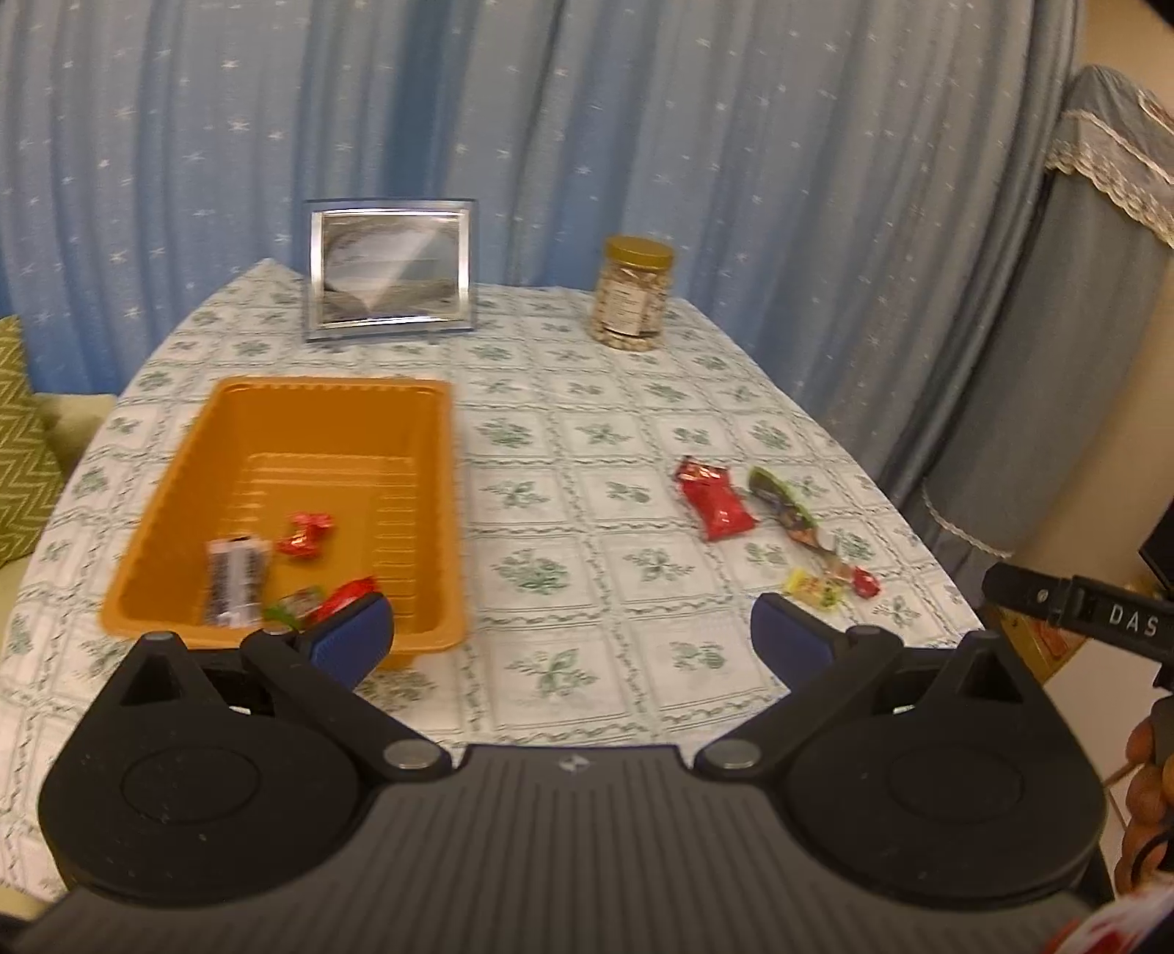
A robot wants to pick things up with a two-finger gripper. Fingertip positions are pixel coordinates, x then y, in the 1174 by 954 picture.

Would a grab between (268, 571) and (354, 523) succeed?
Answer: No

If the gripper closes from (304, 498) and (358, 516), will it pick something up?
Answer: No

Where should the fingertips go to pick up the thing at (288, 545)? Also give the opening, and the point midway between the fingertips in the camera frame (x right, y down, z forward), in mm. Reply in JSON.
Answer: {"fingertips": [[280, 533], [335, 547]], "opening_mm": 48, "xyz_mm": [-194, 55, 365]}

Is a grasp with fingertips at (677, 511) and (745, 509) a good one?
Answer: Yes

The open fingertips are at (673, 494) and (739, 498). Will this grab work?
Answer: Yes

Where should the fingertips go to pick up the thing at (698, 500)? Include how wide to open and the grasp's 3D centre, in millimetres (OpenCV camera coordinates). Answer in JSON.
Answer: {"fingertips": [[687, 522], [766, 530]], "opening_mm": 76, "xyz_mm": [133, 54, 457]}

